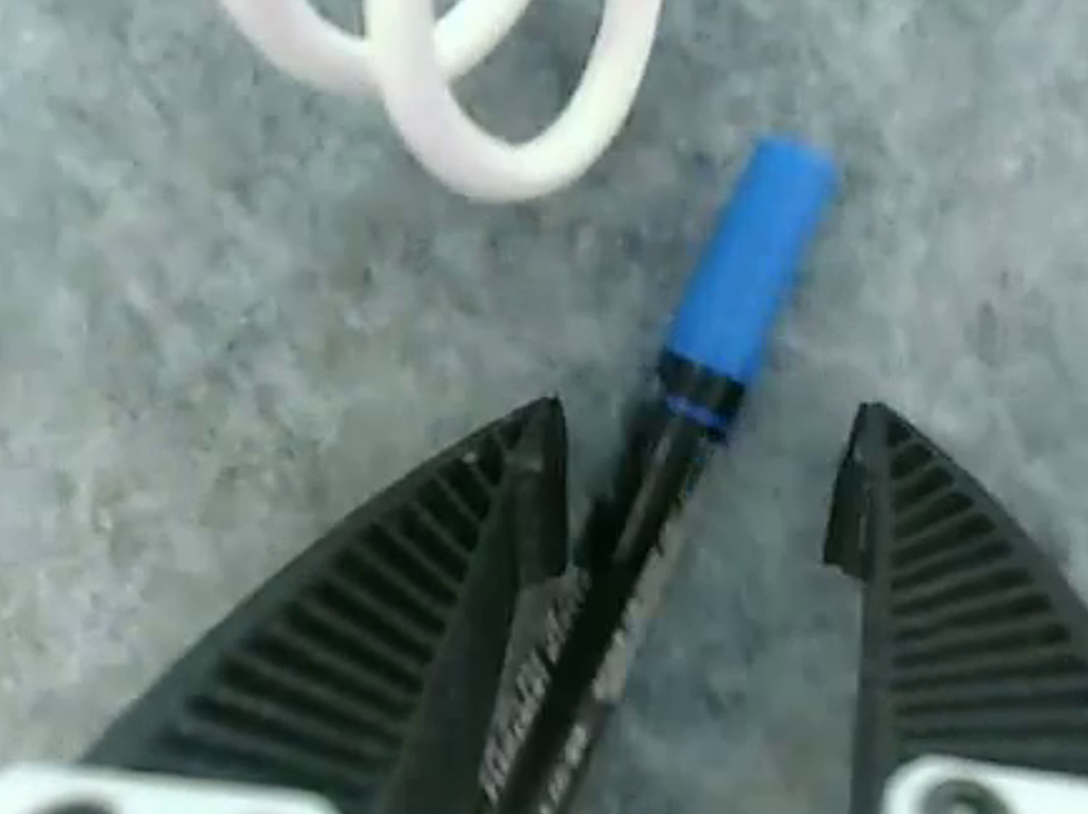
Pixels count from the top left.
width of the blue cap at (745,265)? Answer: 10 mm
Longest visible extent of the blue cap at (745,265)? Answer: 27 mm
I want to know how far the pen at (639,533) is from the camera. Answer: 121 mm
